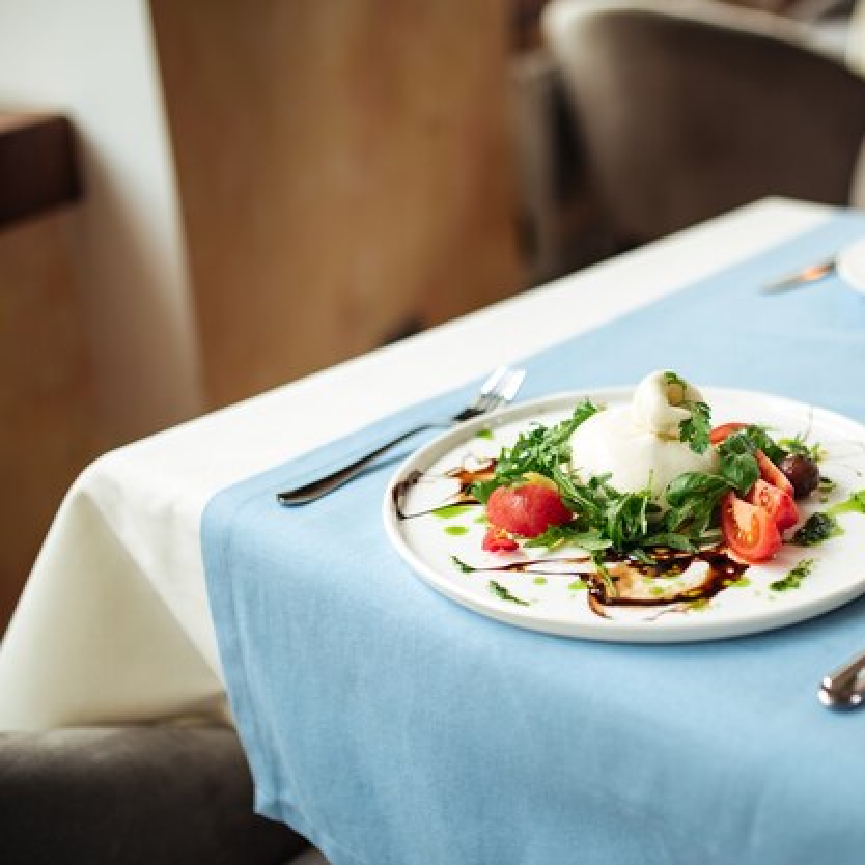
**Tell me: the silver fork or the white dinner plate @ [671, 621], which is nearer the camera?**
The white dinner plate, I think.

